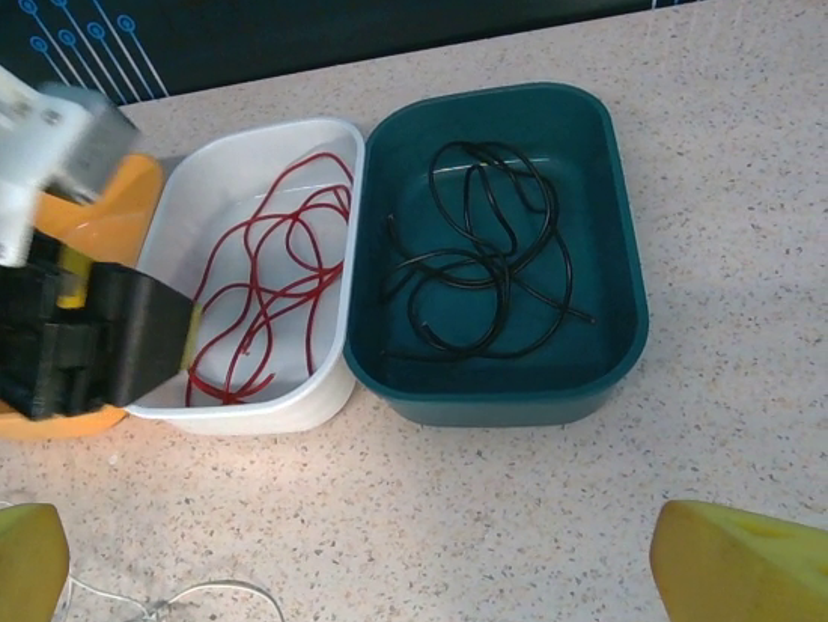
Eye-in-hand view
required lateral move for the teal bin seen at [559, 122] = right
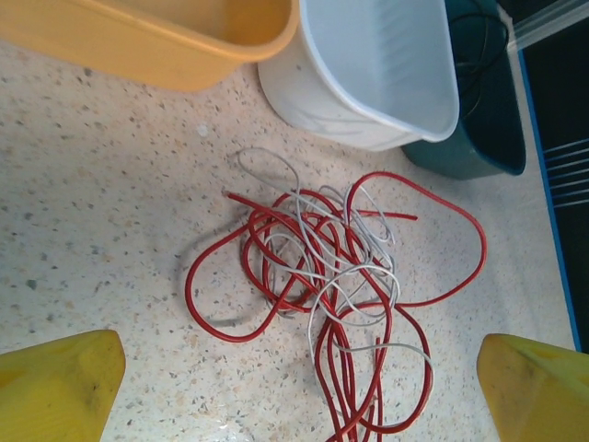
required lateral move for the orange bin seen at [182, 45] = left
